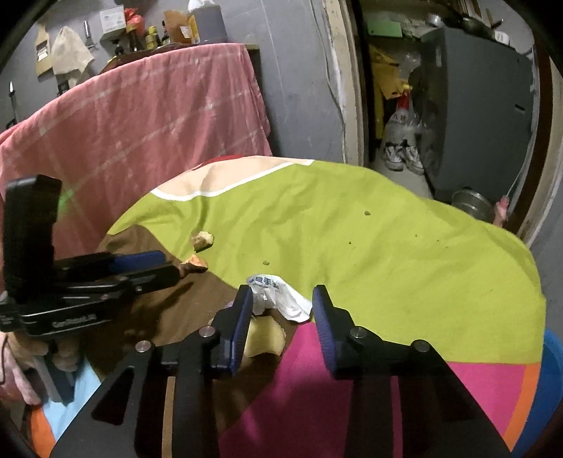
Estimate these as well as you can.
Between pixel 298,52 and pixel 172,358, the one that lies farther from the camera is pixel 298,52.
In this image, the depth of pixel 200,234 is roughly 21.1 cm.
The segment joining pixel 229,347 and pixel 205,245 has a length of 15.3 cm.
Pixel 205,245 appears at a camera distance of 20.9 cm.
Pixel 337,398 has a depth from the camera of 8.7 cm.
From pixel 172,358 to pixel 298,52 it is 63.6 cm.
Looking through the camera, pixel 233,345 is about 7.1 cm away.
